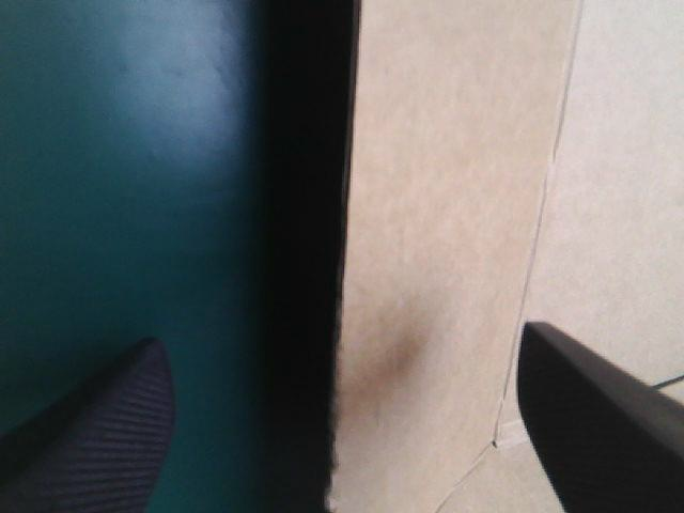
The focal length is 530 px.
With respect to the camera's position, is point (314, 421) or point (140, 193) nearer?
point (140, 193)

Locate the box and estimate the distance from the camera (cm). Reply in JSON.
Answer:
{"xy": [449, 214], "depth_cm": 12.4}

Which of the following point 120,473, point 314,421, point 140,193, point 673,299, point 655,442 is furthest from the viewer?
point 673,299

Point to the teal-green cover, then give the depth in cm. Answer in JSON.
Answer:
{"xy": [129, 160], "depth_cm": 12.0}

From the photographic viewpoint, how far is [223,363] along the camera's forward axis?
0.145 meters

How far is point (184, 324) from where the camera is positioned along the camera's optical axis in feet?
0.447

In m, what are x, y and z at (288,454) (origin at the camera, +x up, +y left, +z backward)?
(-0.070, 0.015, -0.165)

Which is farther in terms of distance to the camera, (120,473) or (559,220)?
(559,220)

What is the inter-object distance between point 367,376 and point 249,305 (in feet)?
0.137

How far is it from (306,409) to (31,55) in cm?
11.7

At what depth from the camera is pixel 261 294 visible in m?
0.143

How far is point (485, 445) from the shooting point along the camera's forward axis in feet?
0.629

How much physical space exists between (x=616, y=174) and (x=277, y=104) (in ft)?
0.409

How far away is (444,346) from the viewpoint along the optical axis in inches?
5.52

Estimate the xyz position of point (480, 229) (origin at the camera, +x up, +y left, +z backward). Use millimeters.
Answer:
(0, -37, -138)

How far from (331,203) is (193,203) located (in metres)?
0.036

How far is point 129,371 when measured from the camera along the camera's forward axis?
0.100 meters

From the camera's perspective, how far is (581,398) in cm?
9.2

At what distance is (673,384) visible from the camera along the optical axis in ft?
0.797
